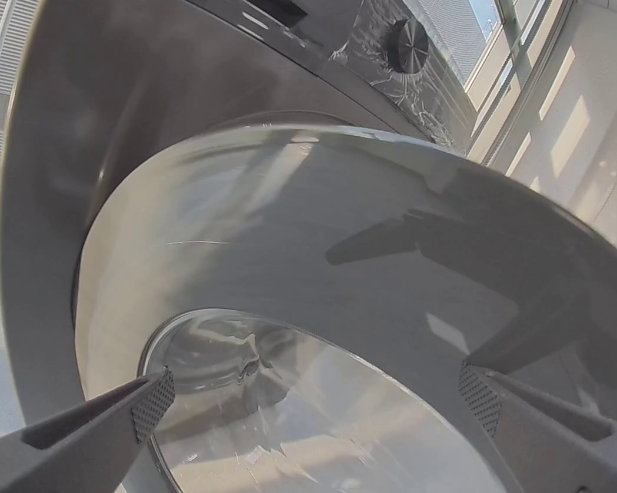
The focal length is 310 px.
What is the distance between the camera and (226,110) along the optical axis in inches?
8.63

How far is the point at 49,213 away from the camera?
0.181 metres

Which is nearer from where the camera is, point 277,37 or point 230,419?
point 277,37

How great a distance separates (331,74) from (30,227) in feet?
0.906

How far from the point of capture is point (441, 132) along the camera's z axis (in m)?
0.401

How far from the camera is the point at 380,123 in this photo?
324 millimetres

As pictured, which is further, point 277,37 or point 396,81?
point 396,81

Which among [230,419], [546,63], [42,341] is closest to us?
[42,341]

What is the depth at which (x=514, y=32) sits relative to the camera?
1.599 m

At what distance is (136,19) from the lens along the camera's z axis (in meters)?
0.140

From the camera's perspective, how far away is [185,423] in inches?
22.28

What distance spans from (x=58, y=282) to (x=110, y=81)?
0.563ft

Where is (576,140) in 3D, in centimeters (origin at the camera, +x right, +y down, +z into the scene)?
(215.1, -81.0, 184.7)

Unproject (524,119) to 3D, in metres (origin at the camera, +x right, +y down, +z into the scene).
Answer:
(1.797, -1.024, 2.058)

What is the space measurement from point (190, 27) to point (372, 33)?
6.45 inches

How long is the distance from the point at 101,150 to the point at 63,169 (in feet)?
0.100

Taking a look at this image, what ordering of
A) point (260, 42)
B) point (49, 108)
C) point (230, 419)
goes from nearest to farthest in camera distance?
point (49, 108)
point (260, 42)
point (230, 419)

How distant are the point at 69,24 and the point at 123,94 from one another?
5.7 cm

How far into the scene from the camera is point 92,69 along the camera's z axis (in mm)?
145

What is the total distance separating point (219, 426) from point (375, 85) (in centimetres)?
74.2

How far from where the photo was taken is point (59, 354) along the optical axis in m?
0.255

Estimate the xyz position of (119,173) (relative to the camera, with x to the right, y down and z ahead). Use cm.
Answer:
(-14.2, -5.3, 20.2)
